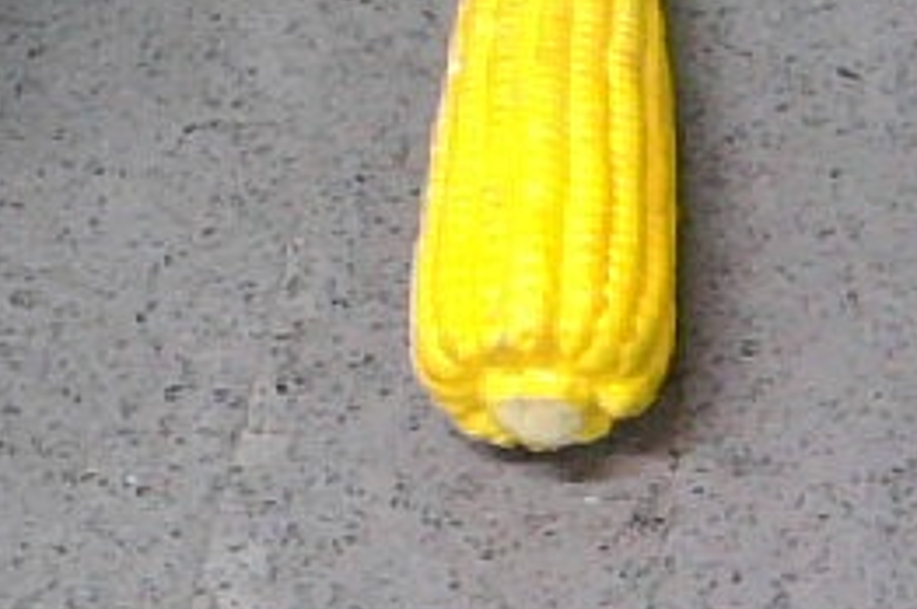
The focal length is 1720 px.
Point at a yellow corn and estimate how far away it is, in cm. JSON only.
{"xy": [544, 243], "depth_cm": 32.1}
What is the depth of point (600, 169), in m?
0.336
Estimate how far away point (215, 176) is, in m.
0.398
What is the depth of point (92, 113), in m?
0.411
